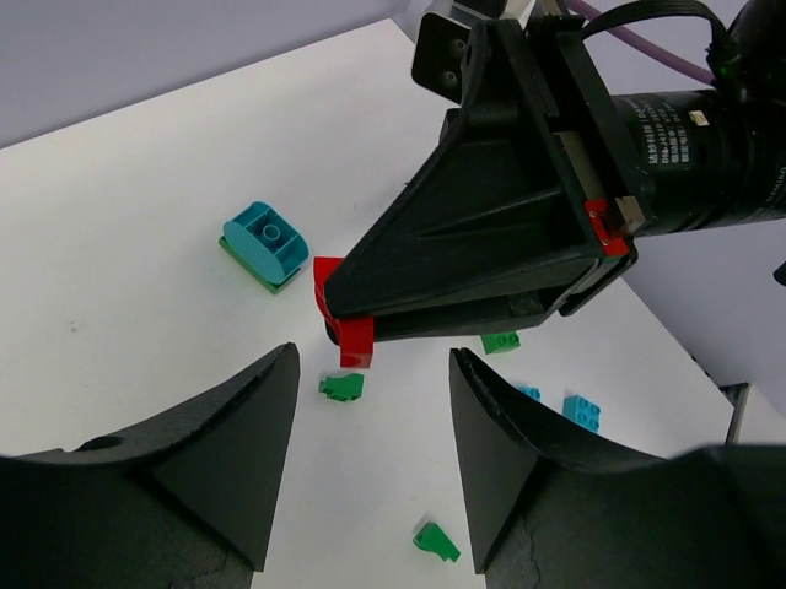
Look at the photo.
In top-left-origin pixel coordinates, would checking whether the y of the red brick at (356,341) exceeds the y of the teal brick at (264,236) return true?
yes
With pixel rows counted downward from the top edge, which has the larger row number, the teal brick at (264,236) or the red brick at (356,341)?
the red brick
